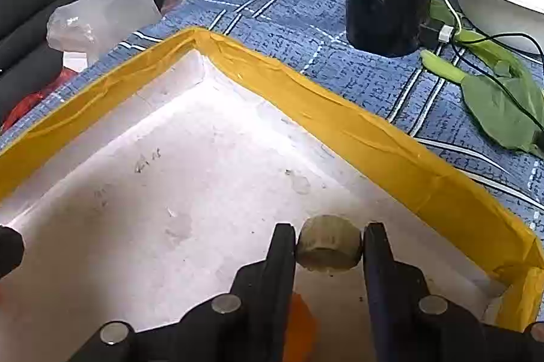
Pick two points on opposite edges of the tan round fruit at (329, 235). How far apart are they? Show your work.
Actual size: about 1.9 cm
Opposite edges: (326, 272), (332, 214)
Size in the image = sqrt((332 - 326)^2 + (272 - 214)^2) = 58 px
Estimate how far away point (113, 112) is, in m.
0.192
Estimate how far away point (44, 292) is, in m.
0.137
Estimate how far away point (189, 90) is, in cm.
22.0
